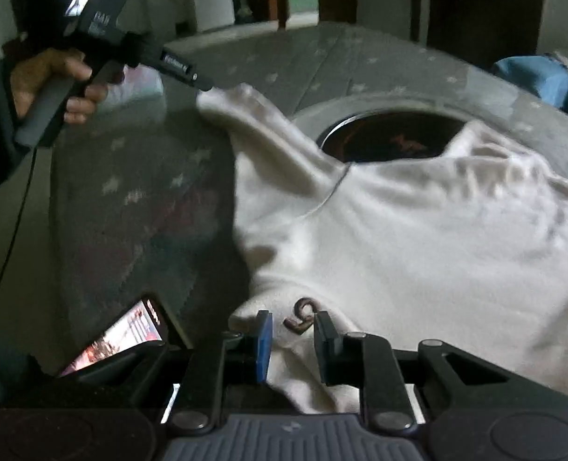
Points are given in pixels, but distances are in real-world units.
Between pixel (299, 180) and pixel (130, 191), the distance is 16.2 centimetres.
Seen from the camera, pixel (325, 210) lies at a depth of 25.6 centimetres.
The distance between the lens and pixel (281, 147) is 30.7 centimetres.
In camera coordinates, pixel (366, 63) has a depth of 52.9 centimetres.
Relative to the camera, pixel (63, 263) sits at a depth of 24.8 centimetres.
